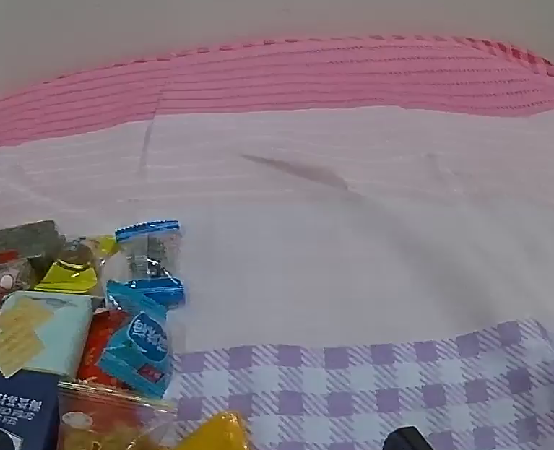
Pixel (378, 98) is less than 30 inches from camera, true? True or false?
True

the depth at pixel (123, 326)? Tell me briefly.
Roughly 8 inches from the viewpoint.

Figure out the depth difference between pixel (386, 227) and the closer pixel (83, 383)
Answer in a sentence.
I'd say 4 inches.

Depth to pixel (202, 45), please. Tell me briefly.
20 inches, roughly.

